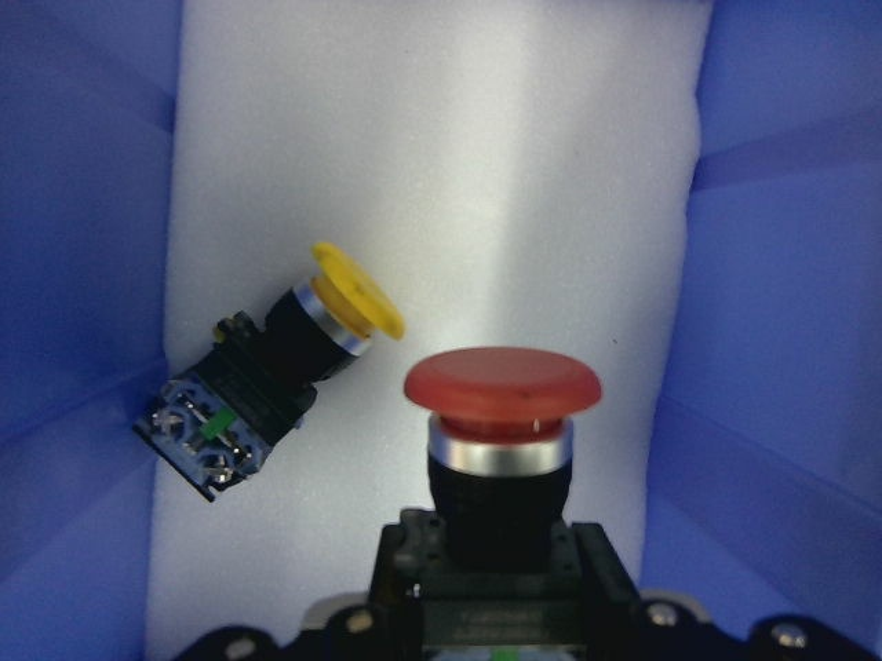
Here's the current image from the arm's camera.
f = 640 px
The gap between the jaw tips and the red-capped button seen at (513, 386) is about 57 millimetres.
